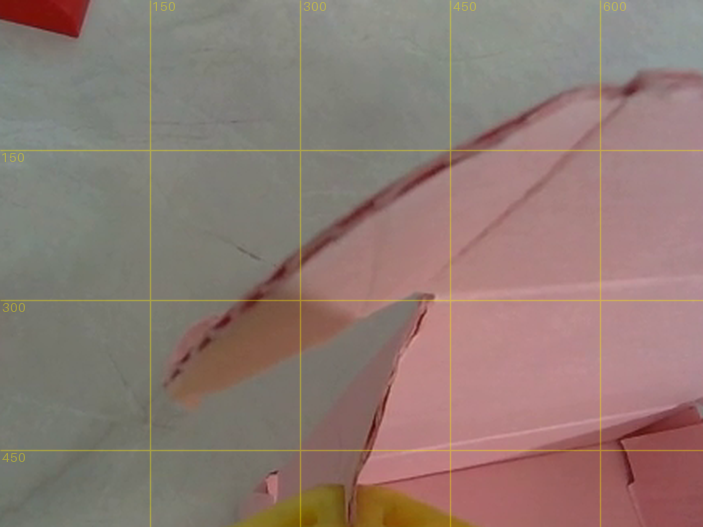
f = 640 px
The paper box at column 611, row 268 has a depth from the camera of 0.09 meters.
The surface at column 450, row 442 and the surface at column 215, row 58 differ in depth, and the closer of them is the surface at column 450, row 442.
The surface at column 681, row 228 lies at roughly 0.08 meters from the camera.
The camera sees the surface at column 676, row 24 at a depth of 0.39 meters.
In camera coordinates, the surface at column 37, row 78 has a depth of 0.23 meters.
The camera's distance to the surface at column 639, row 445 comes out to 0.23 meters.
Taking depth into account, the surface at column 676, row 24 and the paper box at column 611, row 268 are 0.37 meters apart.
